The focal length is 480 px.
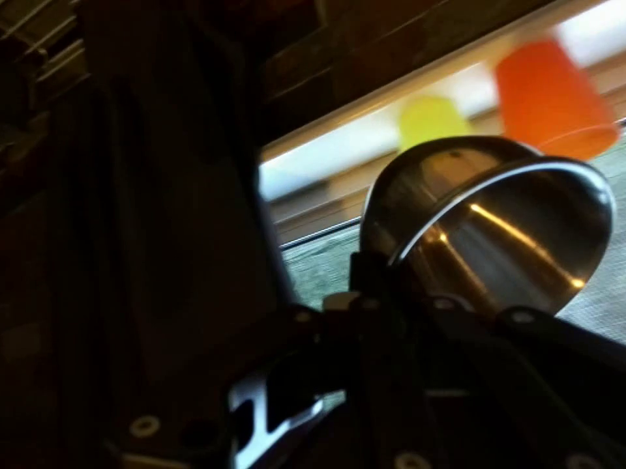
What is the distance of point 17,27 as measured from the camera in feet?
1.794

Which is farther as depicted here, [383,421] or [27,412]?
[27,412]

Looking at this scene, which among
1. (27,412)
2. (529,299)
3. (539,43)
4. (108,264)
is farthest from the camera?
(27,412)

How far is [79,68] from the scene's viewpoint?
57.4 centimetres

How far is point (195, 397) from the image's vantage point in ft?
0.297

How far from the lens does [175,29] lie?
461 mm

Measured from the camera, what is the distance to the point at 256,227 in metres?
0.427

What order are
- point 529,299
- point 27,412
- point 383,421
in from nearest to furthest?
point 383,421 → point 529,299 → point 27,412

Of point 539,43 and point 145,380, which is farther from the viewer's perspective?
point 145,380

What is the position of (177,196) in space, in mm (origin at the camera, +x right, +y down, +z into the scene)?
(-128, -36, 445)

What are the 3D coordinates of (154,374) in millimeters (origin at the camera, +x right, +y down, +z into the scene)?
(-138, 122, 409)

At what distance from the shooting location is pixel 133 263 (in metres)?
0.447

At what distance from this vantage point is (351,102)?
0.442 m

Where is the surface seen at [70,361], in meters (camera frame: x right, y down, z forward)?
(-0.251, 0.131, 0.483)

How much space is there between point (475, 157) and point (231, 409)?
0.114 meters

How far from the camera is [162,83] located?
0.468 meters

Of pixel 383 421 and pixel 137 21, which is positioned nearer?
pixel 383 421

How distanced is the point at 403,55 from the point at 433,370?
387 mm

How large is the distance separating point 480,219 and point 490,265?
21mm

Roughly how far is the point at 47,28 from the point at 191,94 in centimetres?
24.9

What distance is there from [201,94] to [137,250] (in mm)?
161

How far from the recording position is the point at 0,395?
0.649 metres

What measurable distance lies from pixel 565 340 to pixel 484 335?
2.0cm
